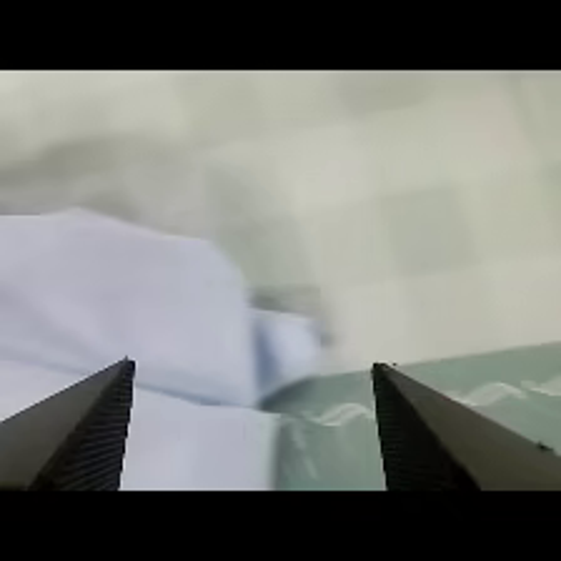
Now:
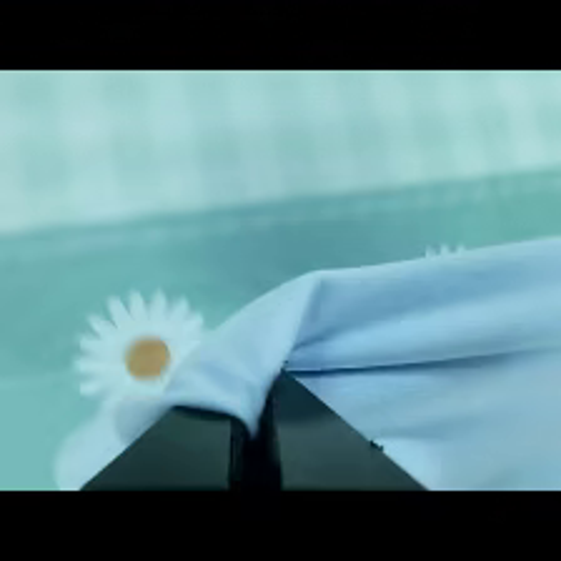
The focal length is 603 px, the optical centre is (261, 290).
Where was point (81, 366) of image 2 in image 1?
out of view
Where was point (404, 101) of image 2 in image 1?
out of view
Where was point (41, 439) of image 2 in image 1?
out of view
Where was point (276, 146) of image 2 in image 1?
out of view
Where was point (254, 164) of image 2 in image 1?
out of view
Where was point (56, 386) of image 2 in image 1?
out of view
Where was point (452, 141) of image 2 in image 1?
out of view
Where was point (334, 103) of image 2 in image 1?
out of view
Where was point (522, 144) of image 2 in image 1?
out of view
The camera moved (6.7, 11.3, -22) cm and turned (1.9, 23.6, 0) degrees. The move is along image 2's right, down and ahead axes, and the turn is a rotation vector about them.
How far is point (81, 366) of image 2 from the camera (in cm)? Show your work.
Same point in image 1: out of view, so can't triangulate
Depth by eye ≈ 48.7 cm
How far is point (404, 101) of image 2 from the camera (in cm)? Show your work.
Same point in image 1: out of view, so can't triangulate
Depth by eye ≈ 60.8 cm
